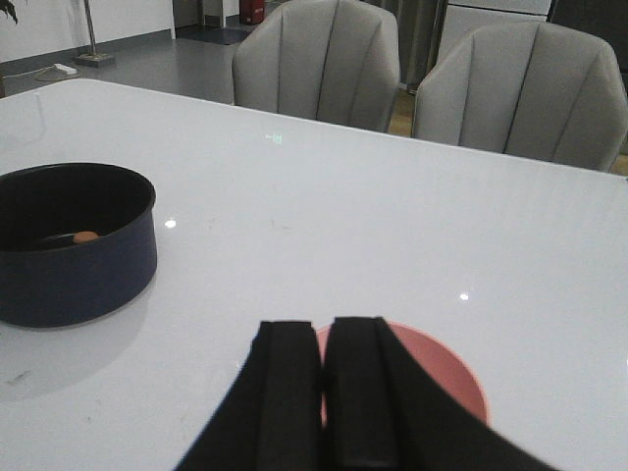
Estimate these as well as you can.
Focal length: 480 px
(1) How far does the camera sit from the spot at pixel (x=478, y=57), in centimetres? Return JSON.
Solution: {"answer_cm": 121.6}
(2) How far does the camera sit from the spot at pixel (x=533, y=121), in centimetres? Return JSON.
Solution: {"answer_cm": 121.4}
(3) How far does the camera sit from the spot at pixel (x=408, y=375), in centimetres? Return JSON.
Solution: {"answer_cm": 9.2}
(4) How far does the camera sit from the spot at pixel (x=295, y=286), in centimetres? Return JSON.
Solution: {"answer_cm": 49.7}
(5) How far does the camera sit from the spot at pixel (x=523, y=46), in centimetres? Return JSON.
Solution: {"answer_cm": 120.7}
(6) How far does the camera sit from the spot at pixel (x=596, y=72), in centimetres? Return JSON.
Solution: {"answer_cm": 111.5}
